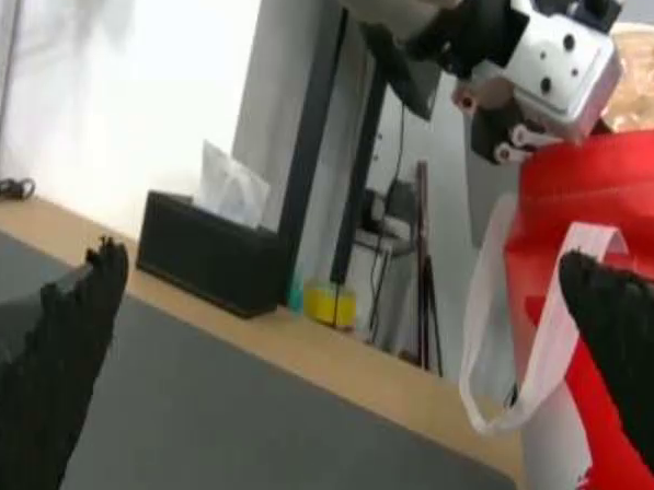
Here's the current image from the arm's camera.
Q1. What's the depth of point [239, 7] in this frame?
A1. Depth: 93.9cm.

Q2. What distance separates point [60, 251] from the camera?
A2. Depth: 77.8cm.

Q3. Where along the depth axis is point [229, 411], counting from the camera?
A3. Maybe 49.6cm.

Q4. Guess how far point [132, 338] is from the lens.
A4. It's about 57.0cm away.

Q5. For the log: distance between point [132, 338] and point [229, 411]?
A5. 14.8cm

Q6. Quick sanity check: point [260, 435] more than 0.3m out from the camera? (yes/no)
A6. Yes

